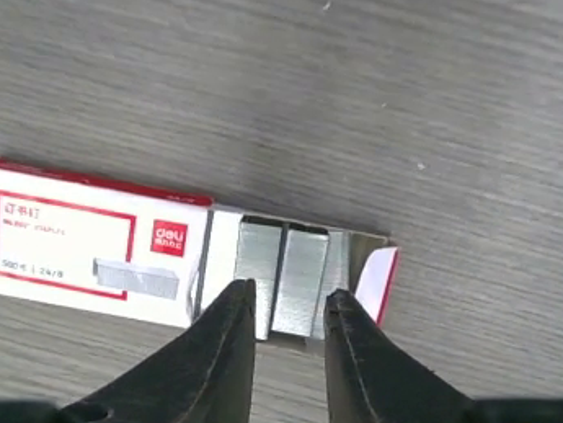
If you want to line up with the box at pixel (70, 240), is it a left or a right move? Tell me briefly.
Confirmed: left.

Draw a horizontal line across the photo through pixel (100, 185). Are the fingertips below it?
Yes.

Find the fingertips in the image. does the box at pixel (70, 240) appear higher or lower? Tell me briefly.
In the image, the box at pixel (70, 240) appears higher than the fingertips.

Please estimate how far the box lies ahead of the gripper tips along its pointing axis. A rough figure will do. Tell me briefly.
Approx. 34 mm.

